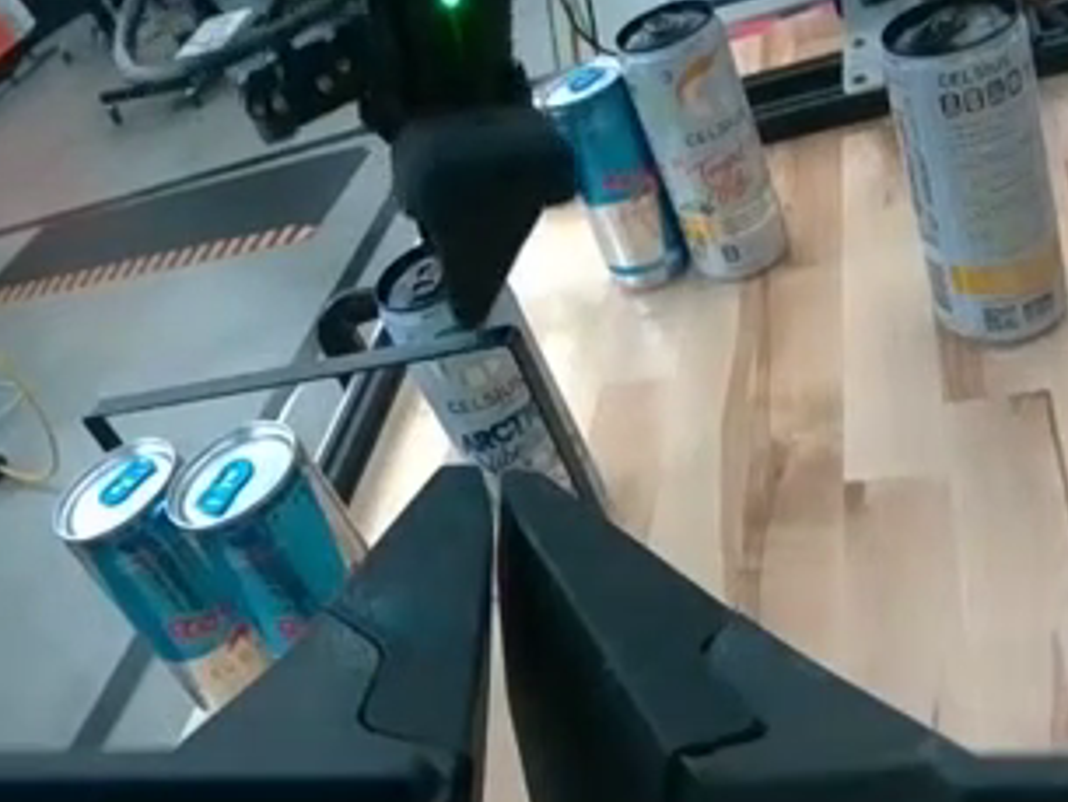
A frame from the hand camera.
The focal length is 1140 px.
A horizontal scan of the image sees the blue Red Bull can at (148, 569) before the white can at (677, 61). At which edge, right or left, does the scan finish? Right.
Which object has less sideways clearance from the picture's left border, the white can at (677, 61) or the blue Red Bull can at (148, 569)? The blue Red Bull can.
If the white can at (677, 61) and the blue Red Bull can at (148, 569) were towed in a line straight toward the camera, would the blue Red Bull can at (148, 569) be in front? Yes.
